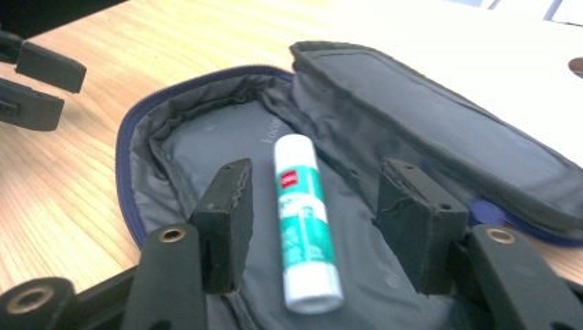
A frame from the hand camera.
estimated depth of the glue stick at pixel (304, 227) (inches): 5.6
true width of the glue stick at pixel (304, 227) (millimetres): 23
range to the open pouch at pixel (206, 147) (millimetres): 211
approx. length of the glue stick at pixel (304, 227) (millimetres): 99
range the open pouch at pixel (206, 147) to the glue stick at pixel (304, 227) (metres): 0.104
